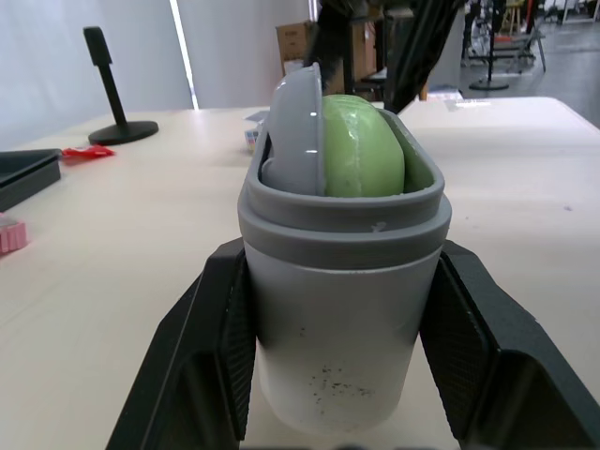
How much further away from here is the spot at pixel (x=337, y=430) than the spot at pixel (x=242, y=429)? [centimeters] Answer in JSON.
=> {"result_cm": 2.1}
Which object lies further away from the lens, the spot at pixel (x=217, y=285) or the spot at pixel (x=18, y=244)? Answer in JSON.
=> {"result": "spot at pixel (x=18, y=244)"}
how much farther is the spot at pixel (x=7, y=240) compared to the spot at pixel (x=488, y=323)
[centimeters] Answer in JSON.
=> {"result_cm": 18.1}
For this image, determine the depth of the spot at pixel (x=368, y=250). [centimeters] Answer in JSON.
=> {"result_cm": 6.1}
